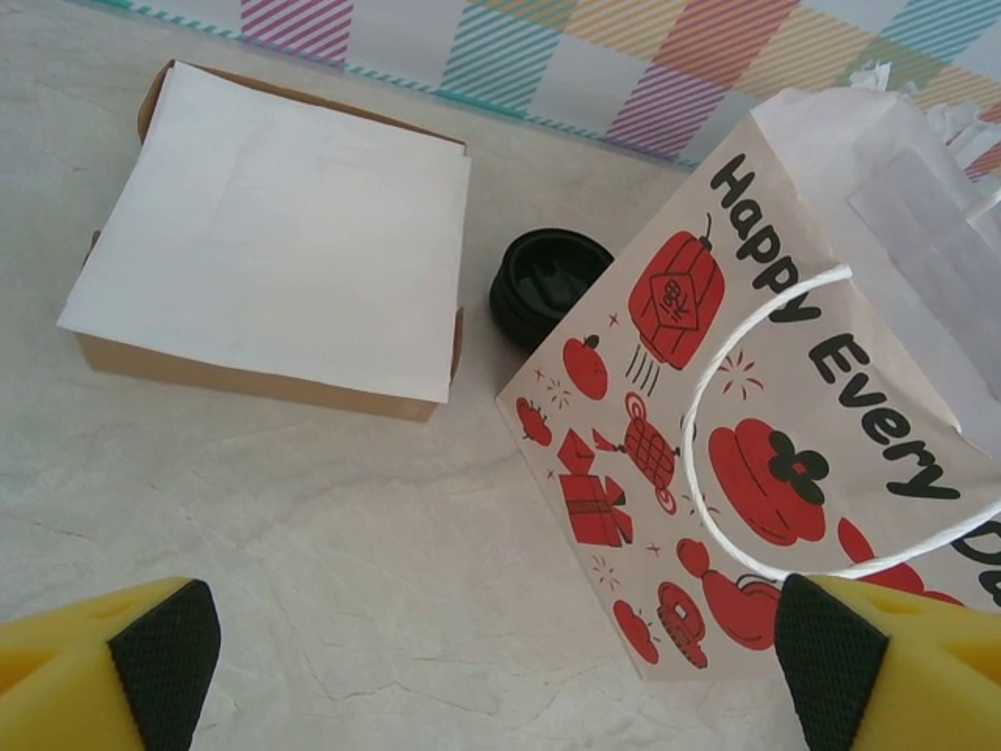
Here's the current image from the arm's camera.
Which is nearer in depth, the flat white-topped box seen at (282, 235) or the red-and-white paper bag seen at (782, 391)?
The red-and-white paper bag

